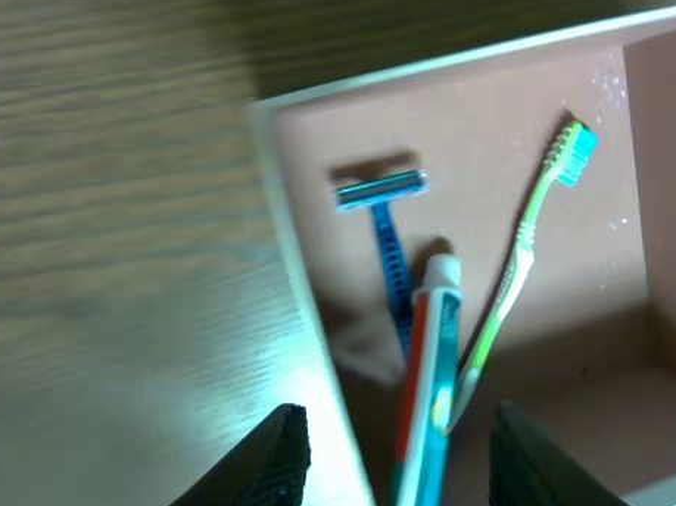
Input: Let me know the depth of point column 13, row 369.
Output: 9.1 inches.
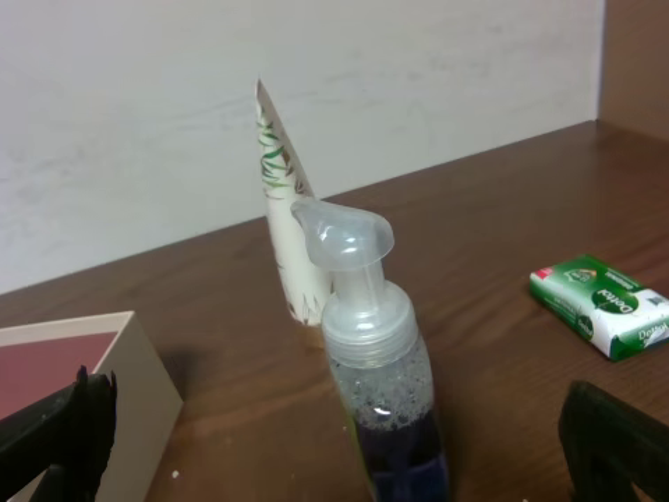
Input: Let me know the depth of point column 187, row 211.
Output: 23.7 inches.
